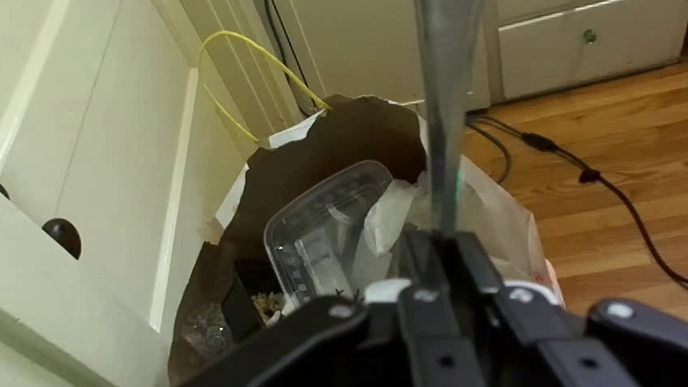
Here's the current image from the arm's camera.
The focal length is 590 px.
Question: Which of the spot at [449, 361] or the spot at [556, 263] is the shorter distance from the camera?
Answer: The spot at [449, 361]

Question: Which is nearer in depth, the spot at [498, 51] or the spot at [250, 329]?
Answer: The spot at [250, 329]

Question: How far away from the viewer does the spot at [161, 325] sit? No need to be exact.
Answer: 0.93 m

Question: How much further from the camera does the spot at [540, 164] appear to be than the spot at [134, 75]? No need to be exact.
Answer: 0.55 m

